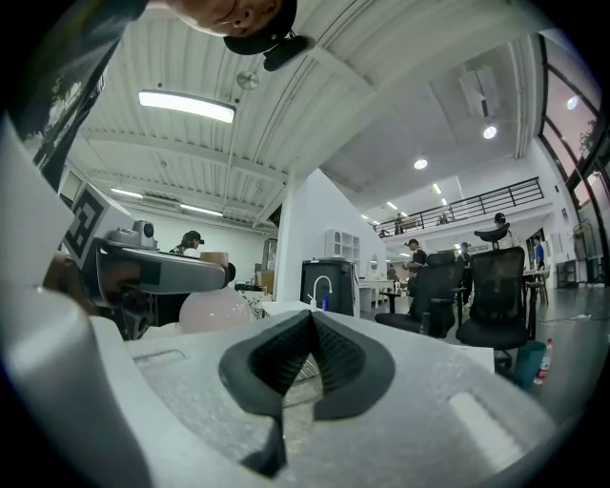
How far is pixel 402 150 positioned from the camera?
432.6 centimetres

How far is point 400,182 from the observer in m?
5.844

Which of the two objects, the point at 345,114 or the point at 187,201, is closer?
the point at 345,114

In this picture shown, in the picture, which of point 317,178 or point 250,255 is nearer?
point 317,178

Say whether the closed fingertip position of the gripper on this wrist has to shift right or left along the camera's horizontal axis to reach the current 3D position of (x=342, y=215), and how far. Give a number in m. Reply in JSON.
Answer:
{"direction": "right", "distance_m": 0.936}

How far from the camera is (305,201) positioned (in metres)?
2.086

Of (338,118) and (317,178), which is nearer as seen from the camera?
(338,118)

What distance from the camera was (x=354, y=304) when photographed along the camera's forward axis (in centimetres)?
167.8

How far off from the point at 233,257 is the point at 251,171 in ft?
10.467

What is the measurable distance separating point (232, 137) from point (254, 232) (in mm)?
3277

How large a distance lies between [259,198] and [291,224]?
1964 mm

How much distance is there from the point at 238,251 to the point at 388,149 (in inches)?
257.29

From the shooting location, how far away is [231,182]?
271.4cm

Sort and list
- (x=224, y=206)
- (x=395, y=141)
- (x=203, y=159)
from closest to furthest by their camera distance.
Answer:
(x=203, y=159), (x=224, y=206), (x=395, y=141)

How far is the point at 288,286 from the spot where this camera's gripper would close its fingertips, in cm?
172.4

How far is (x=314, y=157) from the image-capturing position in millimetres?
1758

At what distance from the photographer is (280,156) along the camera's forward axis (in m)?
2.060

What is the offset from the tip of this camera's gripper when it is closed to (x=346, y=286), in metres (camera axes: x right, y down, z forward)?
(0.462, 0.488, 1.532)

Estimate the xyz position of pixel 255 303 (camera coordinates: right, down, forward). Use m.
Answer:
(-0.685, 0.822, 1.740)

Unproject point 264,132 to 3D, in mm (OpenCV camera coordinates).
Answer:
(-584, -1443, 1617)

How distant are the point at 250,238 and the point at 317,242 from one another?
2713mm

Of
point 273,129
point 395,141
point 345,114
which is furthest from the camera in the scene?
point 395,141

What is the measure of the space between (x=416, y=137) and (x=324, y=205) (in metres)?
4.336

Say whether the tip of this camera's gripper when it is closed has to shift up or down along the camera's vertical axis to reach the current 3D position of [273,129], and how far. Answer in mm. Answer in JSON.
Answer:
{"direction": "up", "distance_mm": 1502}

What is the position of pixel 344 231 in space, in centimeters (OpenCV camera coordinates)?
(95.5, -25.8, 371.1)

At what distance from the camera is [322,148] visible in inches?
62.47

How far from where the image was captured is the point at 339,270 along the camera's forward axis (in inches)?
64.30
